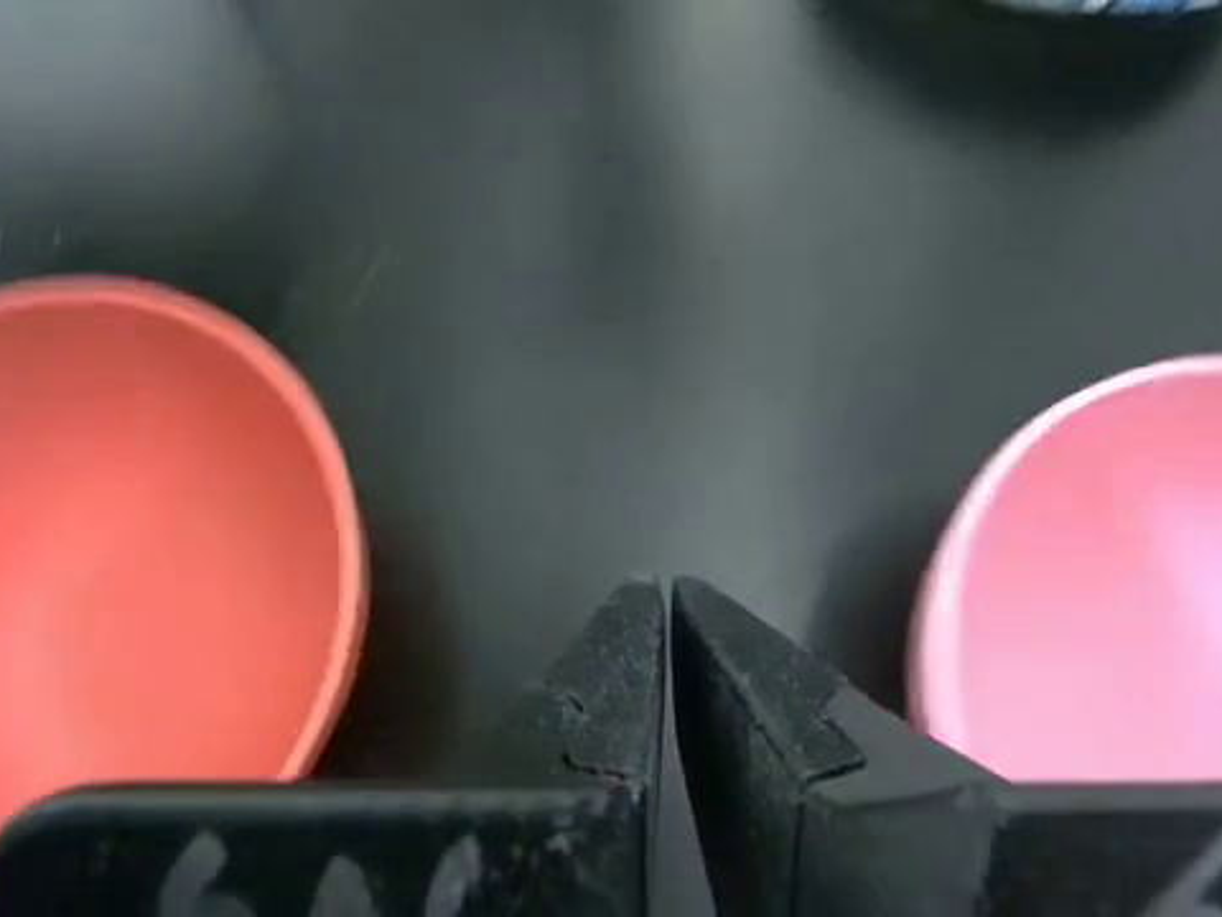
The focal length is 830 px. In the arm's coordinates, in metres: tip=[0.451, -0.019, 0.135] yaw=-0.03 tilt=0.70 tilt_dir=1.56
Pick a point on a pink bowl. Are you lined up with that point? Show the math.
Pink bowl: pixel (1169, 587)
Going straight down, the gripper lands at: (639, 699)
Offset right in the picture ≈ 0.134 m
Offset up in the picture ≈ 0.023 m
Picture right, in the arm's axes = (cos(yaw), sin(yaw)) = (cos(-0.03), sin(-0.03)) = (1.000, -0.030)
Picture up, in the arm's axes = (-sin(yaw), cos(yaw)) = (0.030, 1.000)
Move = offset right × picture right + offset up × picture up = 0.134 × (1.000, -0.030) + 0.023 × (0.030, 1.000) = (0.135, 0.019) m
Target = tip + move = (0.451, -0.019) + (0.135, 0.019) = (0.586, 0.000) m
Distance to move = √(0.135² + 0.019²) = 0.136 m
Lined up (within 0.02 m)? 0.136 ≥ 0.02, so no
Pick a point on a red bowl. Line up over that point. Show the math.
Red bowl: pixel (49, 561)
Going straight down, the gripper lands at: (639, 699)
Offset right in the picture ≈ -0.165 m
Offset up in the picture ≈ 0.035 m
Picture right, in the arm's axes = (cos(yaw), sin(yaw)) = (cos(-0.03), sin(-0.03)) = (1.000, -0.030)
Picture up, in the arm's axes = (-sin(yaw), cos(yaw)) = (0.030, 1.000)
Move = offset right × picture right + offset up × picture up = -0.165 × (1.000, -0.030) + 0.035 × (0.030, 1.000) = (-0.164, 0.040) m
Target = tip + move = (0.451, -0.019) + (-0.164, 0.040) = (0.287, 0.021) m
Distance to move = √((-0.164)² + 0.040²) = 0.169 m
Lined up before the move (within 0.02 m)? 0.169 ≥ 0.02, so no
